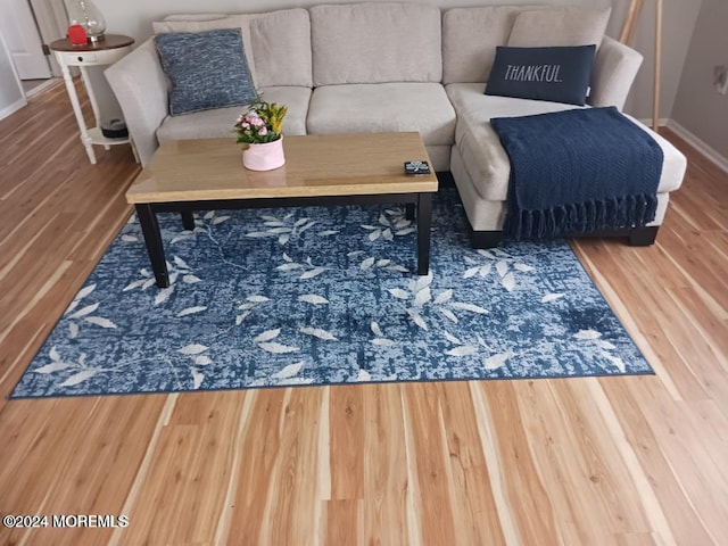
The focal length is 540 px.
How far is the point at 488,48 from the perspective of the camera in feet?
10.4

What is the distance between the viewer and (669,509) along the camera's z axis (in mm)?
1407

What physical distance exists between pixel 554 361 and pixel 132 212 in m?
2.26

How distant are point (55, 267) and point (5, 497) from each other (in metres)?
1.24

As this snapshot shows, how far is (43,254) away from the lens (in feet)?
8.45

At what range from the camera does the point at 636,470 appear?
4.94 feet

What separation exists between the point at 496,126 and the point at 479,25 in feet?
3.42

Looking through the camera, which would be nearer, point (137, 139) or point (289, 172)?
point (289, 172)

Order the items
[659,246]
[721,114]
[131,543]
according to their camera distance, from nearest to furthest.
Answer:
[131,543], [659,246], [721,114]

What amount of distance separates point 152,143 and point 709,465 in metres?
2.72

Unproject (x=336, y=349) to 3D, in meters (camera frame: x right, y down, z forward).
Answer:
(-0.10, 0.28, 1.94)

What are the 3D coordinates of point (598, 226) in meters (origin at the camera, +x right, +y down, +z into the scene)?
(1.03, -0.20, 2.35)

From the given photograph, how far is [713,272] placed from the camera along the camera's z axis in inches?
90.6

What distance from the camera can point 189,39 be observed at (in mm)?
2959

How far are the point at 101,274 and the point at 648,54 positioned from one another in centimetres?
353

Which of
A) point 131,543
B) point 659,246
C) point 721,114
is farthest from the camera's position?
point 721,114

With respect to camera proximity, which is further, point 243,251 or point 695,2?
point 695,2

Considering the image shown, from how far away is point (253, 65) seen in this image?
3.21 metres

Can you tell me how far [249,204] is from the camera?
2072mm

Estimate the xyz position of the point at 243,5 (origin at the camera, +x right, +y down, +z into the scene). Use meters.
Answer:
(-0.75, -1.66, 3.34)

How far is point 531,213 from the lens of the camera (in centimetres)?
229

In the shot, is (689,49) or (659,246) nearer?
(659,246)

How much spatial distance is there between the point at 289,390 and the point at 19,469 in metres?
0.81
